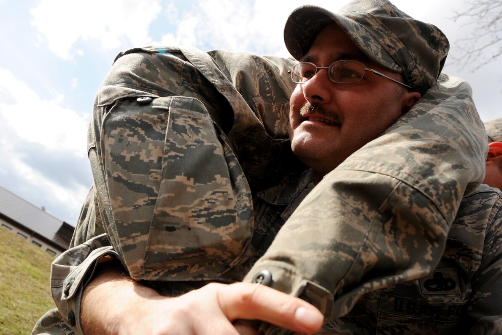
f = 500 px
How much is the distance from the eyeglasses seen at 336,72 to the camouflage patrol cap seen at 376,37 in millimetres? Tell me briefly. Close to 72 mm.
